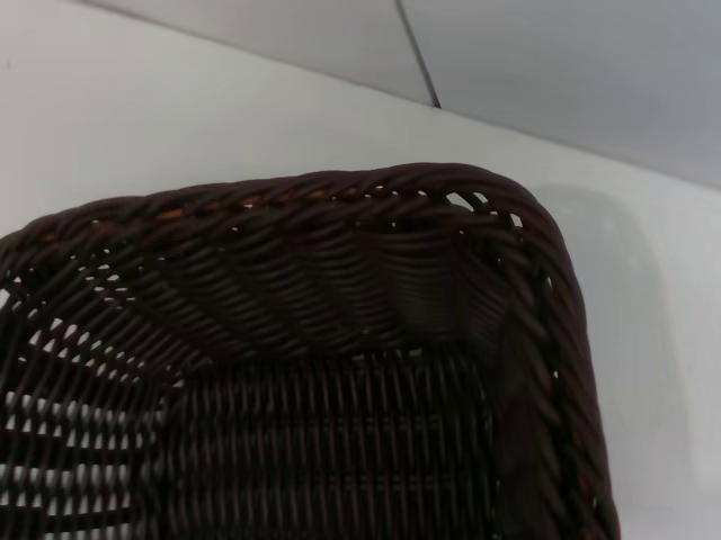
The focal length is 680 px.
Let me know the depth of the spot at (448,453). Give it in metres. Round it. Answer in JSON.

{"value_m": 0.26}

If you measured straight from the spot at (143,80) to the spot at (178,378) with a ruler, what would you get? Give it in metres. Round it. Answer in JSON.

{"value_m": 0.17}

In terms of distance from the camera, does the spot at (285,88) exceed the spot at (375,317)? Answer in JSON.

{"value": true}

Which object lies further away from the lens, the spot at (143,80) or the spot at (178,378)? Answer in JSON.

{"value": "spot at (143,80)"}

